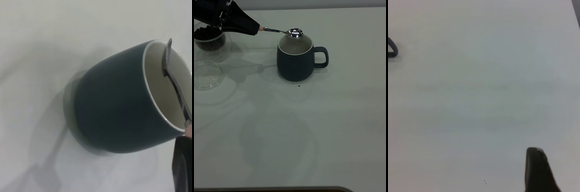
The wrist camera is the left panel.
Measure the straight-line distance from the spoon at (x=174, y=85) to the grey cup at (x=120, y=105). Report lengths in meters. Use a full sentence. The direct distance between the spoon at (x=174, y=85) and the grey cup at (x=120, y=105) works out to 0.071 meters.
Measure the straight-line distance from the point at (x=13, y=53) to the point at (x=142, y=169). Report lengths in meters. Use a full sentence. The direct distance between the point at (x=13, y=53) and the point at (x=142, y=169) works out to 0.180 meters.
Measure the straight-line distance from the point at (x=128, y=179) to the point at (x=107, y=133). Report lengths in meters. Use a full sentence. The direct distance between the point at (x=128, y=179) and the point at (x=107, y=133) works out to 0.076 meters.
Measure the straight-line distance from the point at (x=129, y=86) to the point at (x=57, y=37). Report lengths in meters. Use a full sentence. The direct distance between the point at (x=129, y=86) and the point at (x=57, y=37) works out to 0.109 meters.
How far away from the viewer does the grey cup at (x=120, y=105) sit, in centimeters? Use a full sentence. Relative to the camera, the grey cup at (x=120, y=105) sits at a depth of 18.5 centimeters.
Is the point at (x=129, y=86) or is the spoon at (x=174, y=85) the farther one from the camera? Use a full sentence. Between the point at (x=129, y=86) and the spoon at (x=174, y=85), the greater distance from the camera belongs to the spoon at (x=174, y=85).
